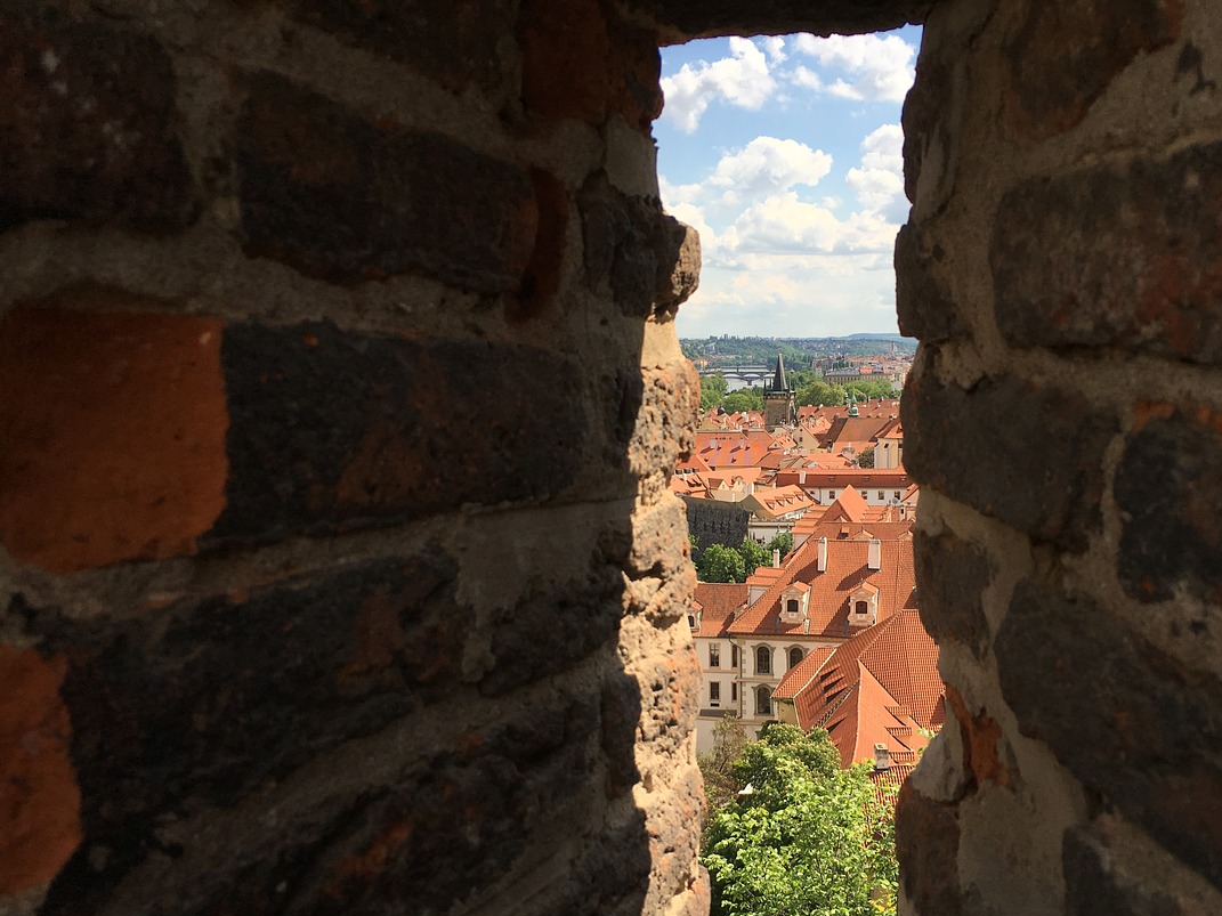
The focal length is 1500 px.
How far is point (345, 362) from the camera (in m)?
0.886
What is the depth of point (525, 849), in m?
0.911
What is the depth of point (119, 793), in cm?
87.4
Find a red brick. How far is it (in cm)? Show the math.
Location: (375, 197)
Endpoints: (235, 151), (531, 246)
Size in pixels = √((531 − 235)² + (246 − 151)²) = 311 px
Physical size ≈ 18.4 cm
Distance from the camera = focal length × physical size ÷ size in pixels = 1500 × 18.4 ÷ 311 = 88.7 cm
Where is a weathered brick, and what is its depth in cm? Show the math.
Location: (241, 697)
Endpoints: (78, 781), (454, 583)
Size in pixels = √((454 − 78)² + (781 − 583)²) = 425 px
Physical size ≈ 25.1 cm
Distance from the camera = focal length × physical size ÷ size in pixels = 1500 × 25.1 ÷ 425 = 88.6 cm
